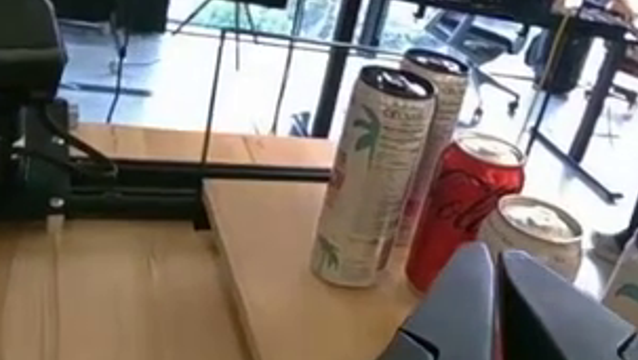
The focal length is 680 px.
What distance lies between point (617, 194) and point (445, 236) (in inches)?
113.21

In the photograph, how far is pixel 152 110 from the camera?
2.85 metres

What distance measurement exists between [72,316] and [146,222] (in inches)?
5.21

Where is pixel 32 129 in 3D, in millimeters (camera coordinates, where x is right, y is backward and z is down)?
(-249, -661, -46)

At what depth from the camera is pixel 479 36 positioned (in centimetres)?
355.7

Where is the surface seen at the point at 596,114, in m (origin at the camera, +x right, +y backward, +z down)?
(1.391, -3.235, -0.325)

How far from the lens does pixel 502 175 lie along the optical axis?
0.46 meters

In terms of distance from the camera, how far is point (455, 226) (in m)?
0.48

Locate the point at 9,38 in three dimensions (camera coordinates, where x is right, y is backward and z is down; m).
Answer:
(-0.211, -0.517, -0.099)

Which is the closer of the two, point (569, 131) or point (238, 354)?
point (238, 354)

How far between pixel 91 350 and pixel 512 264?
1.418ft

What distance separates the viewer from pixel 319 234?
508mm

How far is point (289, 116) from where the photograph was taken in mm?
2987

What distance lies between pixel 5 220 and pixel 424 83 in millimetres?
338

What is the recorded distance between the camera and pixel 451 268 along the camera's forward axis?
91 mm

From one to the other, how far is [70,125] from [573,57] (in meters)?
3.02

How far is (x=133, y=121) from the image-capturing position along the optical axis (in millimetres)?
2738

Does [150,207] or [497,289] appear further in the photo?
[150,207]

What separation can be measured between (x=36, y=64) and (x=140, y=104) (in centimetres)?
240.1

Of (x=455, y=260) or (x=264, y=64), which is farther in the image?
(x=264, y=64)

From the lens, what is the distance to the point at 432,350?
0.225 ft

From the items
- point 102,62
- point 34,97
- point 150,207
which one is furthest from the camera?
point 102,62

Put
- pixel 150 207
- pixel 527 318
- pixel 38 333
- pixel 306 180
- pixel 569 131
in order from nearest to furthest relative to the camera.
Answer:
1. pixel 527 318
2. pixel 38 333
3. pixel 150 207
4. pixel 306 180
5. pixel 569 131
